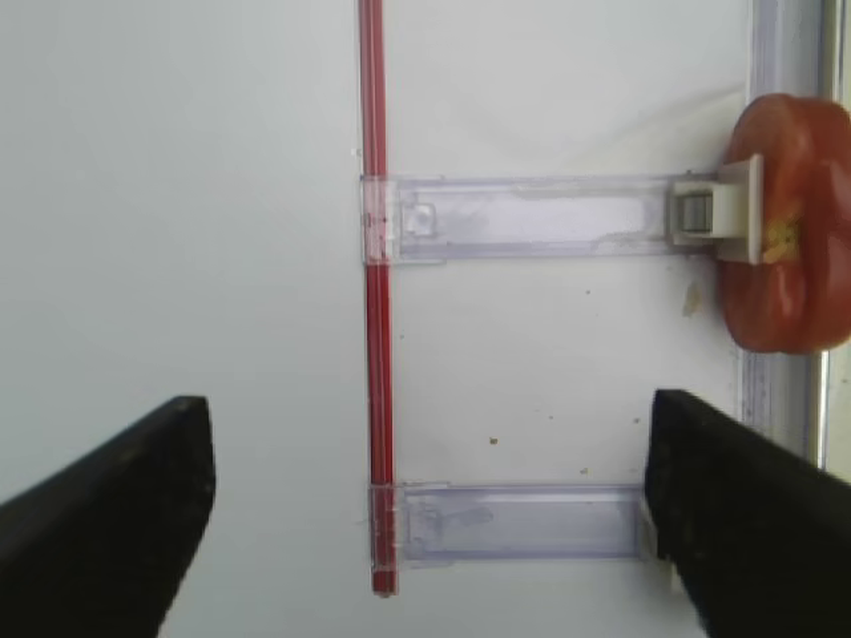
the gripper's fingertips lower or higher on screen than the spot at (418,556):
higher
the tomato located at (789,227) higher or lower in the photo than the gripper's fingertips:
higher
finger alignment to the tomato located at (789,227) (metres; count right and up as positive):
+0.125, +0.006
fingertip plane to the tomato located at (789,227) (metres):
0.115
